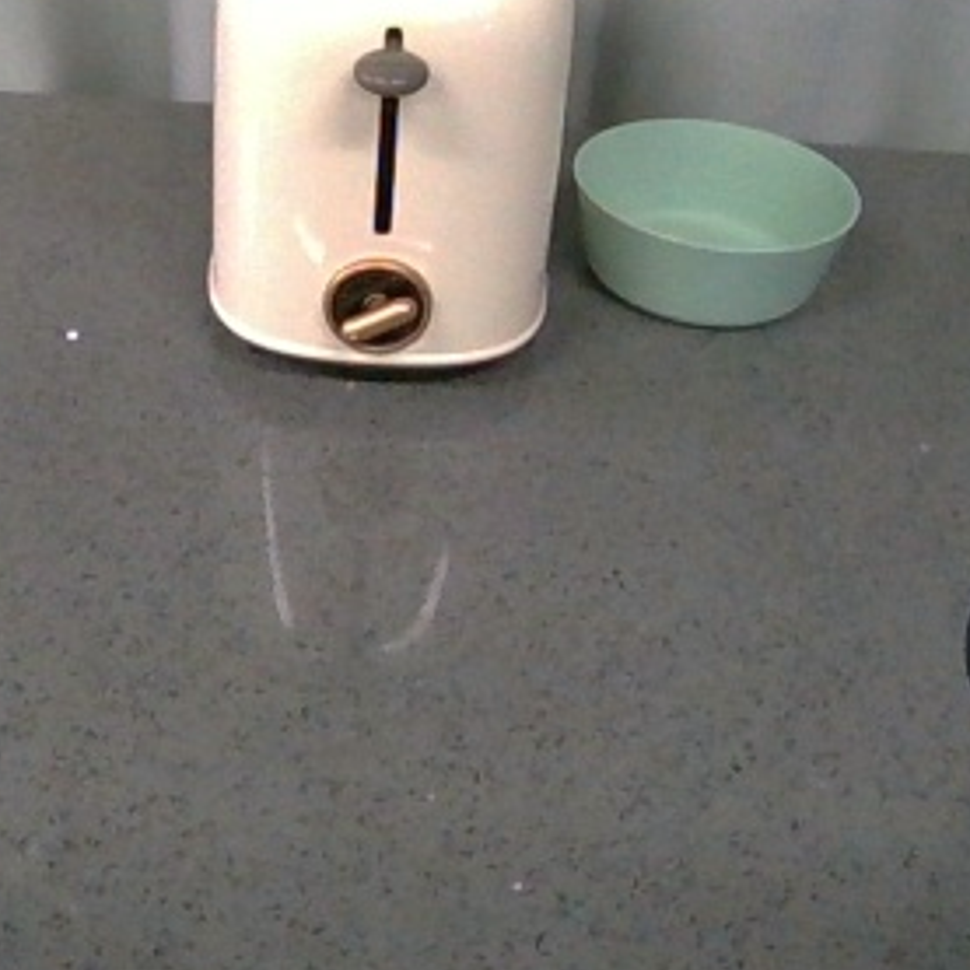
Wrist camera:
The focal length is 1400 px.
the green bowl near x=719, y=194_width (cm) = 11.2
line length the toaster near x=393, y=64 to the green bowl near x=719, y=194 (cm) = 26.1
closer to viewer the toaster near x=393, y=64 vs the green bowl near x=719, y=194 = toaster
